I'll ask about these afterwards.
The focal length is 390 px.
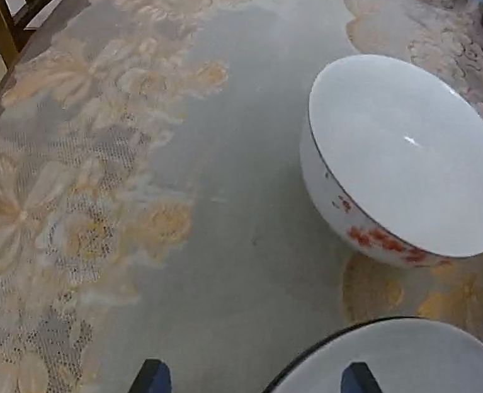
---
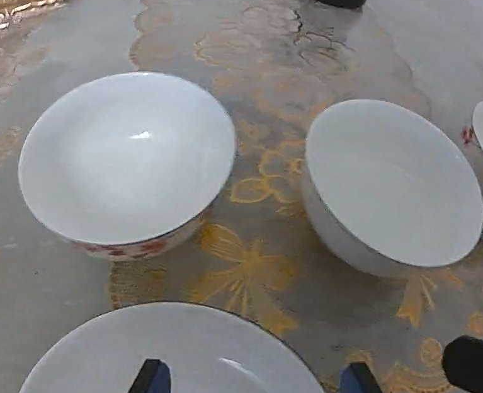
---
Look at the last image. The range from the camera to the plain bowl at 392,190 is 259 millimetres.
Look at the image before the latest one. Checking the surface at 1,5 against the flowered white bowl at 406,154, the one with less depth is the flowered white bowl at 406,154.
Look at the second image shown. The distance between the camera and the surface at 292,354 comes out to 177 millimetres.
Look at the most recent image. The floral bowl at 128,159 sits 256 millimetres from the camera.
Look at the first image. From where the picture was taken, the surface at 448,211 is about 202 millimetres away.
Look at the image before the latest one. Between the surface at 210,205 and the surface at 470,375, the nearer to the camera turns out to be the surface at 470,375.
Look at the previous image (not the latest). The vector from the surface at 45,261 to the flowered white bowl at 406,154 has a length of 224 millimetres.
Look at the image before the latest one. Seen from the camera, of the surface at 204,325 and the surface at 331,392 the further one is the surface at 204,325.
